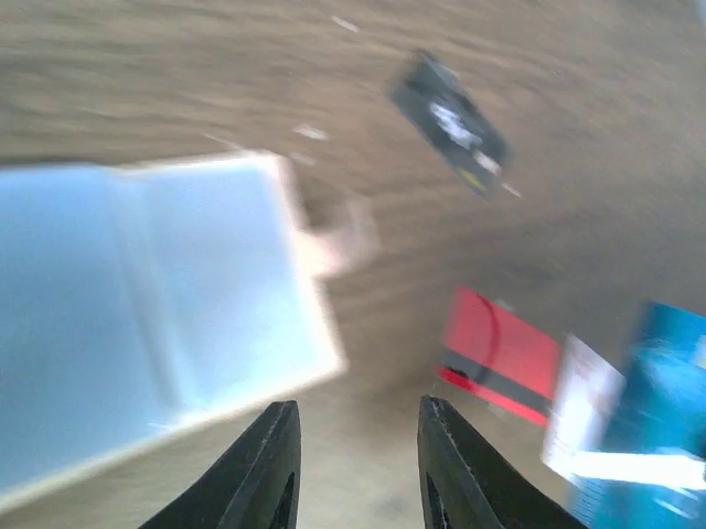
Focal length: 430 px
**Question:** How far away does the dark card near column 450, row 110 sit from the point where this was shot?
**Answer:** Approx. 10.6 inches.

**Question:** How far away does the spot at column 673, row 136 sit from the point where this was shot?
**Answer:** Approx. 16.5 inches.

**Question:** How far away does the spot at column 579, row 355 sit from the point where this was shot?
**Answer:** Approx. 11.2 inches.

